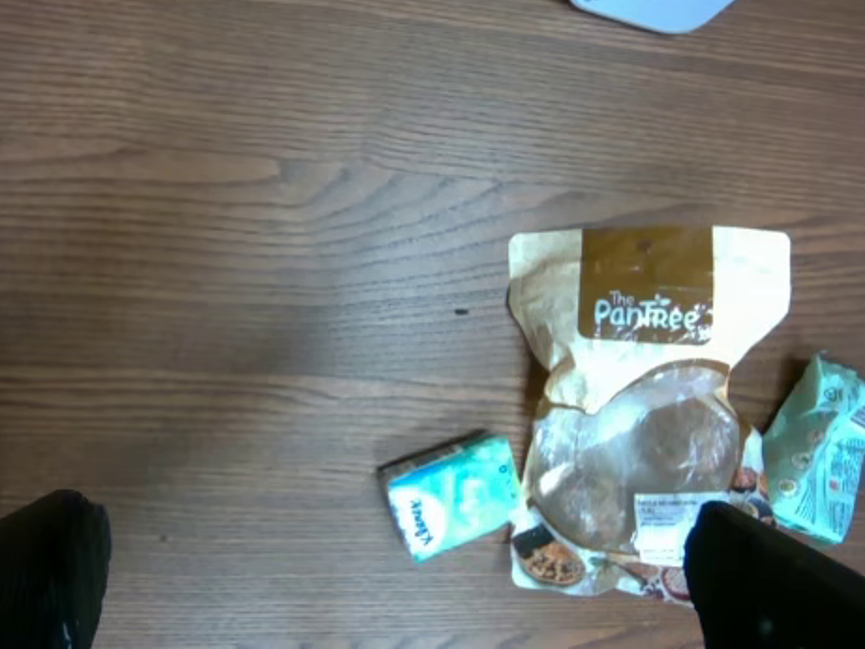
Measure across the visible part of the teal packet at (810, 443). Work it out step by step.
Real size ≈ 6.2 cm
Edges: (769, 429), (861, 462)
Size in the image = √((861 - 769)² + (462 - 429)²) = 98 px
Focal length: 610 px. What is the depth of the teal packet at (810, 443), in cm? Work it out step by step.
Distance from the camera = focal length × real size / size in the image = 610 × 6.2 / 98 = 38.6 cm
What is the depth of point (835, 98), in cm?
40.8
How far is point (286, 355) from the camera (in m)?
0.35
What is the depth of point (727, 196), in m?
0.40
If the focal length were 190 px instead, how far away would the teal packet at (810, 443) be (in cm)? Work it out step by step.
Distance from the camera = focal length × real size / size in the image = 190 × 6.2 / 98 = 12.0 cm
